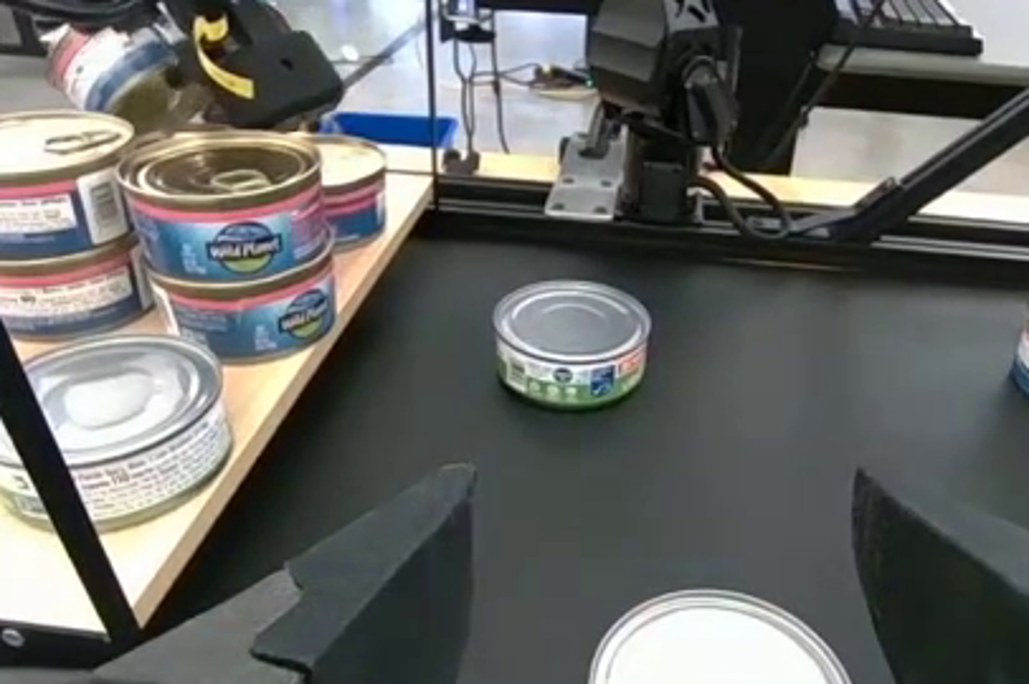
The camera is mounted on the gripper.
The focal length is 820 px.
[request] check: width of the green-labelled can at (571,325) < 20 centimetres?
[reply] Yes.
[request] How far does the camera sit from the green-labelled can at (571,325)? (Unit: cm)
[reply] 44.8
